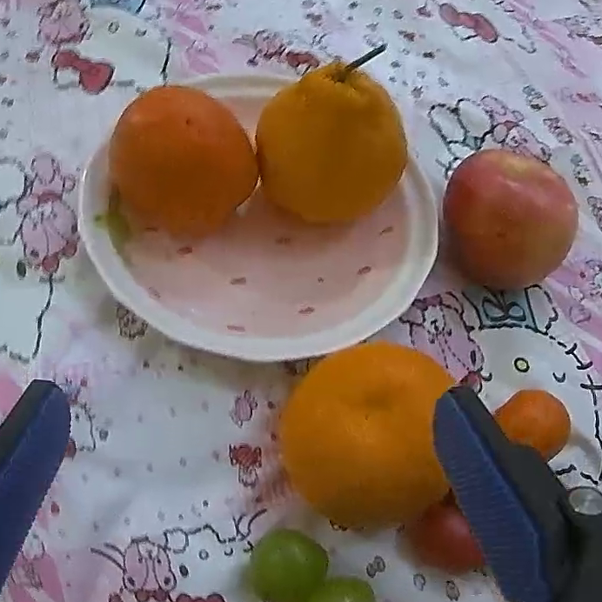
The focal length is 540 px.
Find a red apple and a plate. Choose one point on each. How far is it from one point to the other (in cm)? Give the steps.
Red apple: pixel (509, 210), depth ≈ 25.7 cm
Plate: pixel (272, 288), depth ≈ 28.8 cm
Gap across the image ≈ 13.0 cm
Depth gap = 28.8 - 25.7 = 3.1 cm
Straight-line distance = sqrt(gap across the image^2 + depth gap^2) = sqrt(13.0^2 + 3.1^2) = 13.4 cm
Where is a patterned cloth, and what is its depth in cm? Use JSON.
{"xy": [552, 13], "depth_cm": 45.1}
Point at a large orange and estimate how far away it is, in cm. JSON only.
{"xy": [359, 418], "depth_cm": 19.5}
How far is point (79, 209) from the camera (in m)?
0.273
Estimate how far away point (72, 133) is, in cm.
33.0
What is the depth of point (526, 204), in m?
0.256
